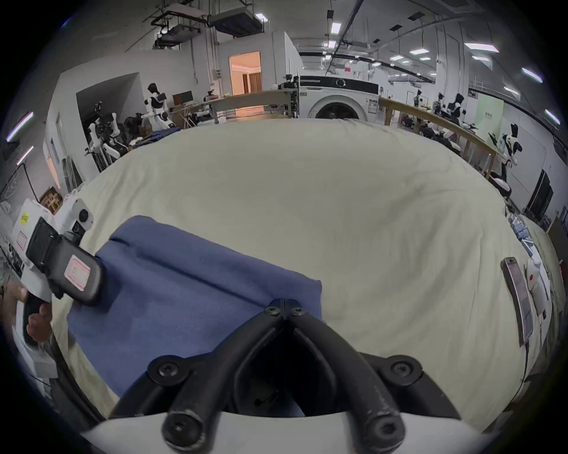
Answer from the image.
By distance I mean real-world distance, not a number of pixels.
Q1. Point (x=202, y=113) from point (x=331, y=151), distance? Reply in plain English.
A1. It comes to 389.1 centimeters.

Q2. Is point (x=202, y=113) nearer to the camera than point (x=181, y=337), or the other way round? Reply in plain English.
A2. The closer one is point (x=181, y=337).

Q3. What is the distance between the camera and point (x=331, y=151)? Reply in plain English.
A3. 34.4 centimeters.

